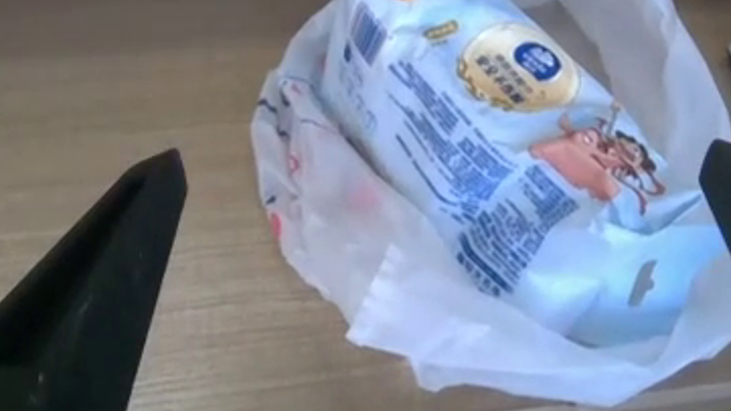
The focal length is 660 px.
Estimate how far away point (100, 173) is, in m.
0.382
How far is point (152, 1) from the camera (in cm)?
45.7
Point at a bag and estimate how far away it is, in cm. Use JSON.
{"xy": [624, 304], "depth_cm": 28.2}
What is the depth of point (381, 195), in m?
0.301
